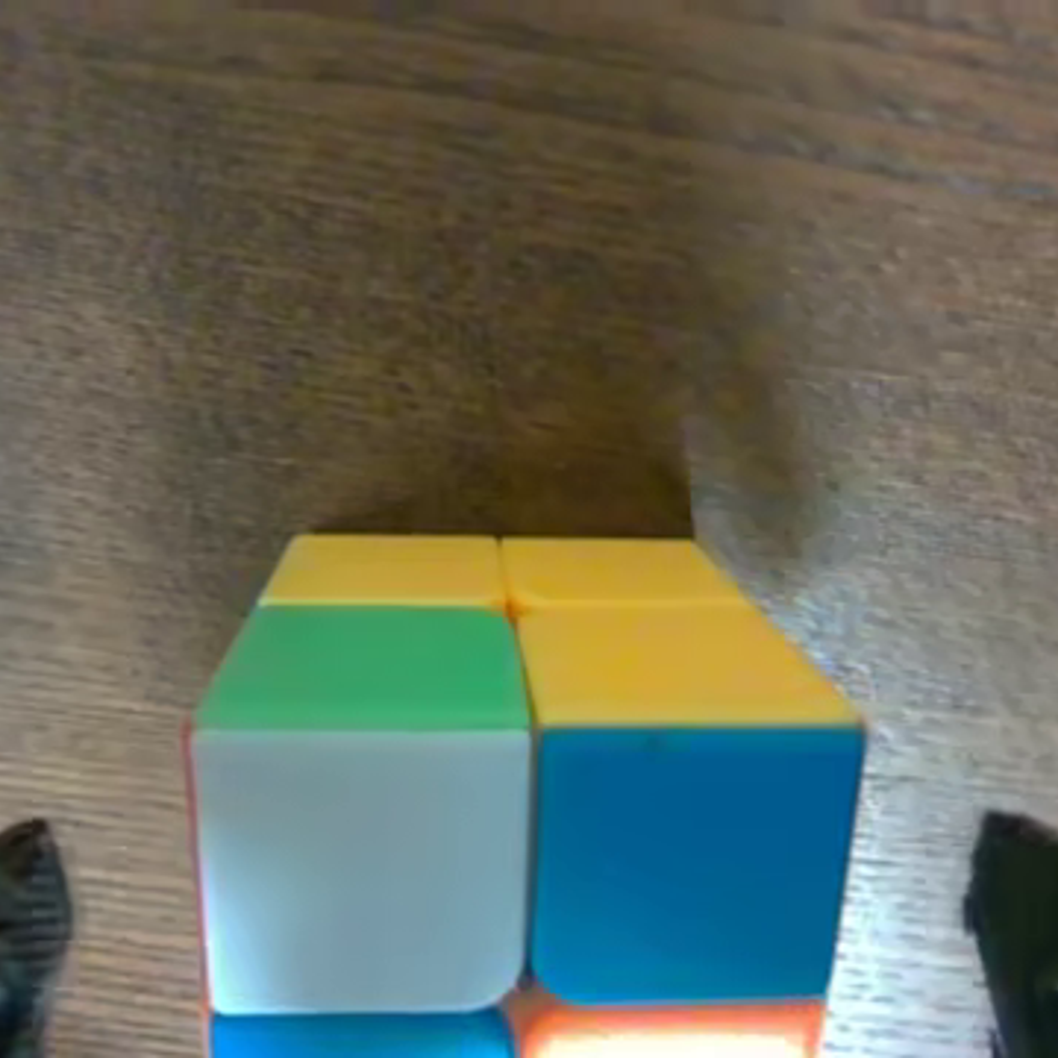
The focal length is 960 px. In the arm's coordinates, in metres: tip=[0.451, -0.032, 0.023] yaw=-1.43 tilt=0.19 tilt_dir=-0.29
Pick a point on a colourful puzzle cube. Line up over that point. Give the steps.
Colourful puzzle cube: pixel (527, 780)
Where the gripper would land: (492, 875)
Offset right in the picture ≈ 0.001 m
Offset up in the picture ≈ 0.022 m
Picture right, in the arm's axes = (cos(yaw), sin(yaw)) = (cos(-1.43), sin(-1.43)) = (0.140, -0.990)
Picture up, in the arm's axes = (-sin(yaw), cos(yaw)) = (0.990, 0.140)
Move = offset right * picture right + offset up * picture up = 0.001 * (0.140, -0.990) + 0.022 * (0.990, 0.140) = (0.022, 0.002) m
Target = tip + move = (0.451, -0.032) + (0.022, 0.002) = (0.473, -0.030) m
Distance to move = sqrt(0.022^2 + 0.002^2) = 0.022 m
Lined up before moving (within 0.02 m)? 0.022 >= 0.02, so no
